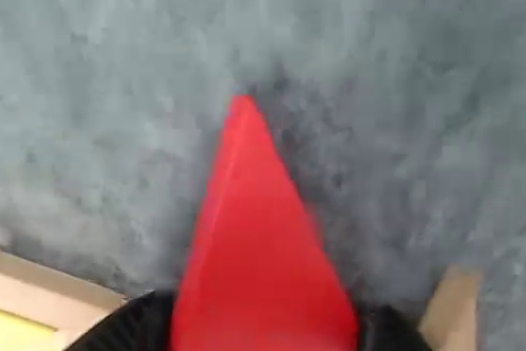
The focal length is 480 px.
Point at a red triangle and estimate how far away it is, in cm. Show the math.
Position in the image: (263, 315)
Edge pixels: (180, 287), (355, 336)
Apparent size = √((355 − 180)² + (336 − 287)²) = 182 px
Actual size ≈ 4.5 cm
Depth = focal length × actual size ÷ apparent size = 480 × 4.5 ÷ 182 = 11.9 cm
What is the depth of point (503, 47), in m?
0.094
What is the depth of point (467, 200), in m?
0.108
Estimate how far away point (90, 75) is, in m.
0.098
